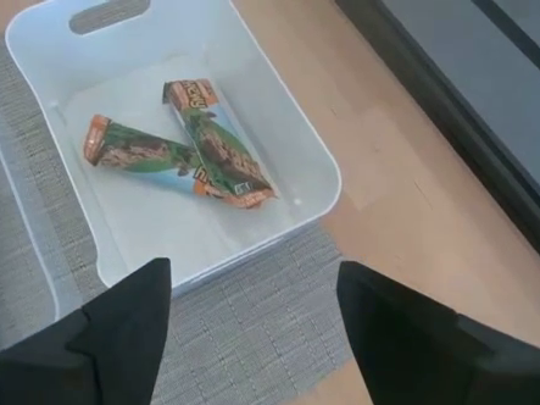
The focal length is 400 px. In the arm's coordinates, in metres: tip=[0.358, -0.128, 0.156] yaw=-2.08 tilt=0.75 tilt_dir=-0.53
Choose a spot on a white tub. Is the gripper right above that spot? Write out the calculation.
White tub: pixel (184, 136)
Where the gripper would land: (231, 343)
Error right in the picture ≈ -0.036 m
Error up in the picture ≈ 0.151 m
Picture right, in the arm's axes = (cos(yaw), sin(yaw)) = (cos(-2.08), sin(-2.08)) = (-0.487, -0.873)
Picture up, in the arm's axes = (-sin(yaw), cos(yaw)) = (0.873, -0.487)
Move = error right × picture right + error up × picture up = -0.036 × (-0.487, -0.873) + 0.151 × (0.873, -0.487) = (0.149, -0.042) m
Goal = tip + move = (0.358, -0.128) + (0.149, -0.042) = (0.507, -0.170) m
Distance to move = √(0.149² + (-0.042)²) = 0.155 m
Lined up (within 0.02 m)? 0.155 ≥ 0.02, so no
